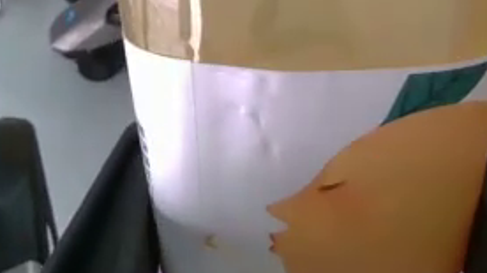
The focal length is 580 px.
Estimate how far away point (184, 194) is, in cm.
8.6
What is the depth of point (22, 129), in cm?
58.4
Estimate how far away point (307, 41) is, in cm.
6.9
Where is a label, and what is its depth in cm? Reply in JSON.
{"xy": [316, 168], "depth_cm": 7.7}
